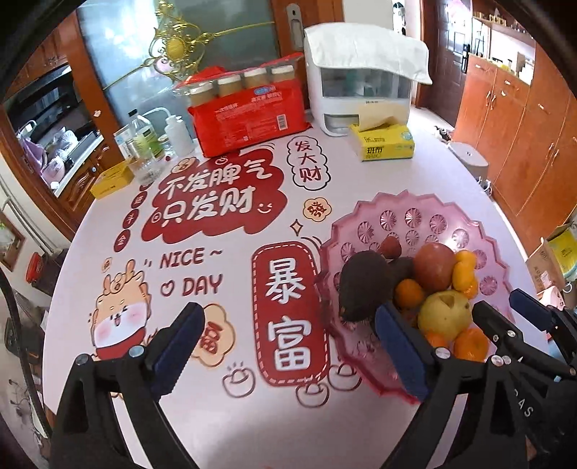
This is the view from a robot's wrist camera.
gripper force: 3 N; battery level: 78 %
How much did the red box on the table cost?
I can't tell its price from a photo.

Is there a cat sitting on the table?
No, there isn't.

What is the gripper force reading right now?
3 N

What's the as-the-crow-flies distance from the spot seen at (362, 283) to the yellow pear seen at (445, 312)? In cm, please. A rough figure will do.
11 cm.

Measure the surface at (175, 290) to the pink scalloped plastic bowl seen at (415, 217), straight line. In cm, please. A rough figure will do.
39 cm.

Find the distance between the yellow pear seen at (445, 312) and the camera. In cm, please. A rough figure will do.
19 cm.

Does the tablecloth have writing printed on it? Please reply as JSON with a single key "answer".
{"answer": "yes"}

